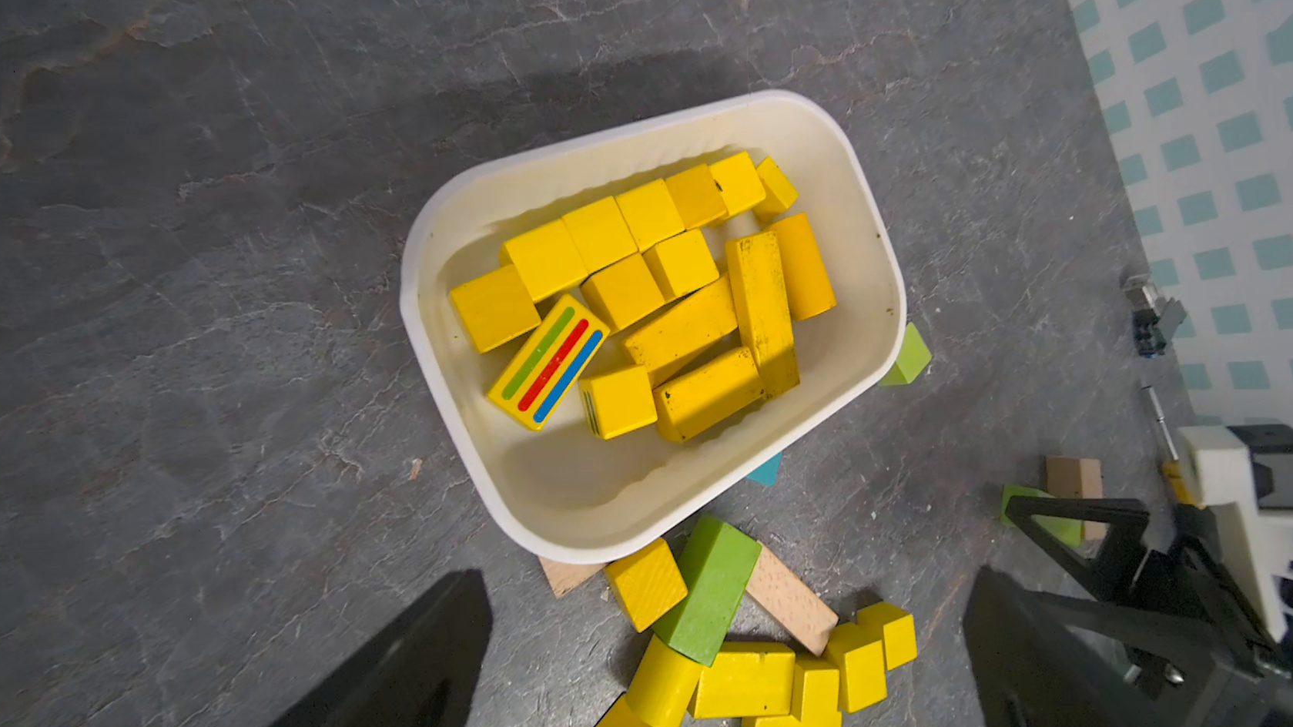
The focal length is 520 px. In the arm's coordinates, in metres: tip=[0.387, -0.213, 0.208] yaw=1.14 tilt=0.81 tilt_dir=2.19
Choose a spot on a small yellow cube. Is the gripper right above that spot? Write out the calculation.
Small yellow cube: pixel (493, 300)
Spot straight below the gripper: (553, 494)
Error right in the picture: about -0.035 m
Error up in the picture: about 0.083 m
Picture right, in the arm's axes = (cos(yaw), sin(yaw)) = (cos(1.14), sin(1.14)) = (0.418, 0.909)
Picture up, in the arm's axes = (-sin(yaw), cos(yaw)) = (-0.909, 0.418)
Move = error right * picture right + error up * picture up = -0.035 * (0.418, 0.909) + 0.083 * (-0.909, 0.418) = (-0.090, 0.003) m
New position = tip + move = (0.387, -0.213) + (-0.090, 0.003) = (0.297, -0.210) m
Distance to move = sqrt((-0.090)^2 + 0.003^2) = 0.090 m
Lined up (within 0.02 m)? 0.090 >= 0.02, so no
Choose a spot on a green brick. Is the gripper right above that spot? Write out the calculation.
Green brick: pixel (718, 557)
Spot straight below the gripper: (553, 494)
Error right in the picture: about 0.082 m
Error up in the picture: about -0.033 m
Picture right, in the arm's axes = (cos(yaw), sin(yaw)) = (cos(1.14), sin(1.14)) = (0.418, 0.909)
Picture up, in the arm's axes = (-sin(yaw), cos(yaw)) = (-0.909, 0.418)
Move = error right * picture right + error up * picture up = 0.082 * (0.418, 0.909) + (-0.033) * (-0.909, 0.418) = (0.064, 0.061) m
New position = tip + move = (0.387, -0.213) + (0.064, 0.061) = (0.451, -0.152) m
Distance to move = sqrt(0.064^2 + 0.061^2) = 0.088 m
Lined up (within 0.02 m)? 0.088 >= 0.02, so no
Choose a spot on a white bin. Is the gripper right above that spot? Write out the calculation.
White bin: pixel (585, 496)
Spot straight below the gripper: (553, 494)
Error right in the picture: about 0.016 m
Error up in the picture: about -0.002 m
Picture right, in the arm's axes = (cos(yaw), sin(yaw)) = (cos(1.14), sin(1.14)) = (0.418, 0.909)
Picture up, in the arm's axes = (-sin(yaw), cos(yaw)) = (-0.909, 0.418)
Move = error right * picture right + error up * picture up = 0.016 * (0.418, 0.909) + (-0.002) * (-0.909, 0.418) = (0.009, 0.014) m
New position = tip + move = (0.387, -0.213) + (0.009, 0.014) = (0.396, -0.199) m
Distance to move = sqrt(0.009^2 + 0.014^2) = 0.017 m
Lined up (within 0.02 m)? 0.017 < 0.02, so yes
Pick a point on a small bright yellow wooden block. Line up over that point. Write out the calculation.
Small bright yellow wooden block: pixel (544, 256)
Spot straight below the gripper: (553, 494)
Error right in the picture: about -0.014 m
Error up in the picture: about 0.106 m
Picture right, in the arm's axes = (cos(yaw), sin(yaw)) = (cos(1.14), sin(1.14)) = (0.418, 0.909)
Picture up, in the arm's axes = (-sin(yaw), cos(yaw)) = (-0.909, 0.418)
Move = error right * picture right + error up * picture up = -0.014 * (0.418, 0.909) + 0.106 * (-0.909, 0.418) = (-0.102, 0.032) m
New position = tip + move = (0.387, -0.213) + (-0.102, 0.032) = (0.285, -0.181) m
Distance to move = sqrt((-0.102)^2 + 0.032^2) = 0.107 m
Lined up before the move (within 0.02 m)? 0.107 >= 0.02, so no
